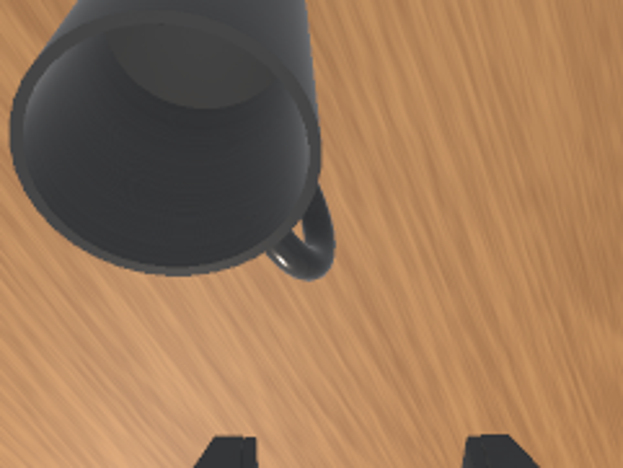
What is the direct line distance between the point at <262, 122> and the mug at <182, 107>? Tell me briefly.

~1.5 inches

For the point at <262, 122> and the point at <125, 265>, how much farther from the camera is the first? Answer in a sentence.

Depth difference is 1.8 inches.

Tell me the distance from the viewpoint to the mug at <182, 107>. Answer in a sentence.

The camera is 9.5 inches from the mug at <182, 107>.

